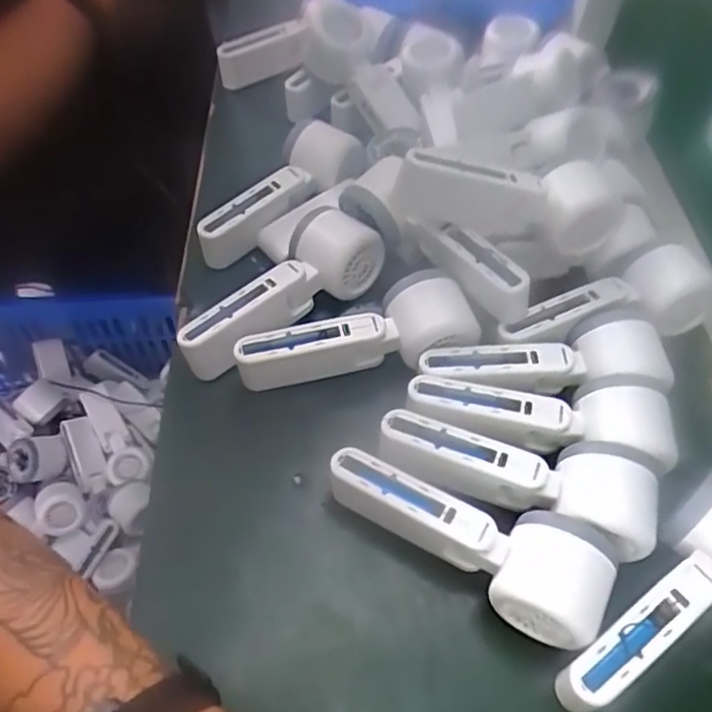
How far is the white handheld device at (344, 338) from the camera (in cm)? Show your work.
Edge pixels: (244, 385), (467, 301)
Actual size ~ 16.2 cm
Size in the image = sqrt((467 - 244)**2 + (385 - 301)**2) = 238 px
Focal length ~ 630 px
Depth = focal length * actual size / size in the image = 630 * 16.2 / 238 = 42.9 cm
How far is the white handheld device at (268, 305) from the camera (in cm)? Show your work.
Edge pixels: (196, 376), (372, 229)
Actual size ~ 16.4 cm
Size in the image = sqrt((372 - 196)**2 + (376 - 229)**2) = 229 px
Depth = focal length * actual size / size in the image = 630 * 16.4 / 229 = 45.1 cm
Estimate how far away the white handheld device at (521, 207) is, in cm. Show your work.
Edge pixels: (401, 165), (618, 217)
Actual size ~ 15.9 cm
Size in the image = sqrt((618 - 401)**2 + (217 - 165)**2) = 223 px
Depth = focal length * actual size / size in the image = 630 * 15.9 / 223 = 44.9 cm
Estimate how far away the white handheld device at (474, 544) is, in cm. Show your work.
Edge pixels: (334, 494), (610, 593)
Actual size ~ 16.9 cm
Size in the image = sqrt((610 - 334)**2 + (593 - 494)**2) = 293 px
Depth = focal length * actual size / size in the image = 630 * 16.9 / 293 = 36.3 cm
